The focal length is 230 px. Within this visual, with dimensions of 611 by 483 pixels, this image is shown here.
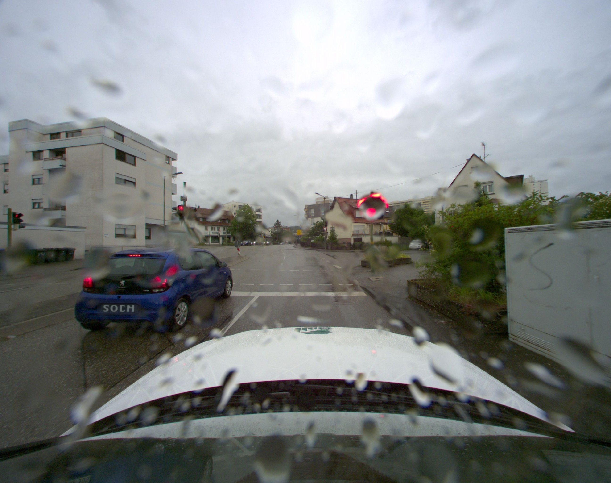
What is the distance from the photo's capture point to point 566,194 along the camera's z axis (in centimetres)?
2864

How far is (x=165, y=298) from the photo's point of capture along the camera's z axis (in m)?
3.78

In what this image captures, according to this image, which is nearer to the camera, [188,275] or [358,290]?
[188,275]

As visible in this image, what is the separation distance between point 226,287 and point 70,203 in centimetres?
3139

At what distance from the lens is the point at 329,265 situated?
1413 centimetres

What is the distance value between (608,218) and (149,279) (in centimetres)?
562

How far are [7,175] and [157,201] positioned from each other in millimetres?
18025

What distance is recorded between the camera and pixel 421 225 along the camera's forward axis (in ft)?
17.1

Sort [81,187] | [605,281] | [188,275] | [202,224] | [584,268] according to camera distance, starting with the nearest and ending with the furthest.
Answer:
[605,281], [584,268], [188,275], [81,187], [202,224]

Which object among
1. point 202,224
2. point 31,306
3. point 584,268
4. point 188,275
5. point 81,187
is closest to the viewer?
point 584,268

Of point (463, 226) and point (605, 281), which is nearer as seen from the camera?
point (605, 281)

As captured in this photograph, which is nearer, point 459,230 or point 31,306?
point 459,230

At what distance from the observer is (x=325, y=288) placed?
730 centimetres

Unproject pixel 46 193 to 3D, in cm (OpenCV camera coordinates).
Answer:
(-2924, -514, 2538)

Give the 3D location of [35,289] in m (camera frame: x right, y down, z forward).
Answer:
(-9.12, 1.63, 7.59)

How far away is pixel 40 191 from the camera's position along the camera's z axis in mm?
26221

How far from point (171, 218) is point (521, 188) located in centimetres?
4809

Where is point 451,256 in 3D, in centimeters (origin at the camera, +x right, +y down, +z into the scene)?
(255, 29, 410)

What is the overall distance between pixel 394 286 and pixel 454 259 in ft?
8.83

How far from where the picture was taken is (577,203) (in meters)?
27.8

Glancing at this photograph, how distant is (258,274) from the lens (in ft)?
34.3

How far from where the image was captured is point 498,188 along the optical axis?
80.6 feet

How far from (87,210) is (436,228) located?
33.7m
